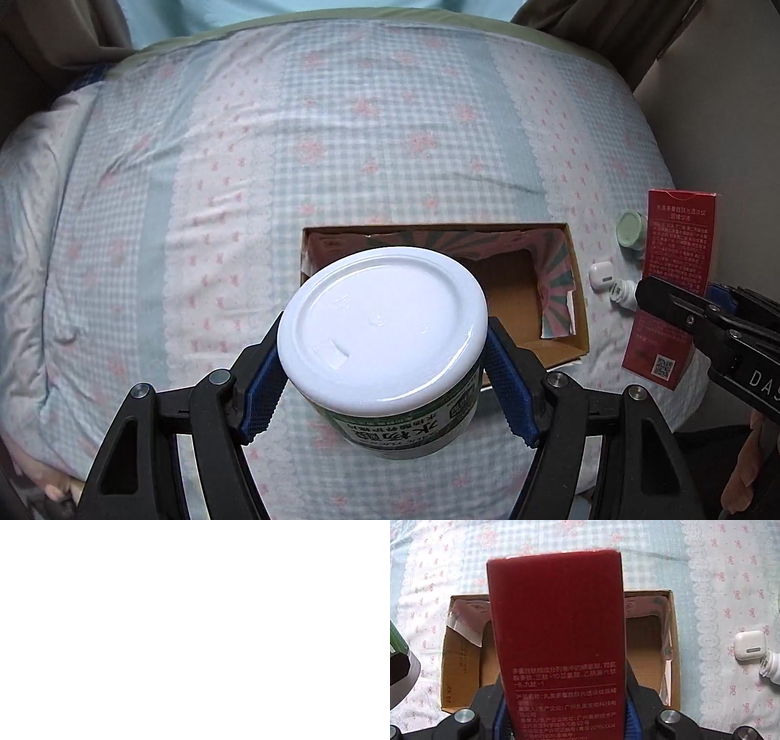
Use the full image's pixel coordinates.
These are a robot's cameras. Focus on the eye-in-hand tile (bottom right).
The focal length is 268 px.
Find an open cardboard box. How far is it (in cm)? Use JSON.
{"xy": [671, 648], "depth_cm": 29.5}
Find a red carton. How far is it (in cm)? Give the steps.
Pixel: (565, 670)
Edge pixels: (502, 681), (625, 672)
Span in the image = sqrt((625 - 502)^2 + (681 - 672)^2) = 123 px
Physical span: about 4.0 cm
Depth = focal length * physical span / span in the image = 268 * 4.0 / 123 = 8.7 cm
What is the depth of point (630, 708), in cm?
8.2
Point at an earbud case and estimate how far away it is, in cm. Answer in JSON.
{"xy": [748, 644], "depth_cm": 33.2}
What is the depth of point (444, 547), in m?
0.543
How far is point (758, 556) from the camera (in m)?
0.374
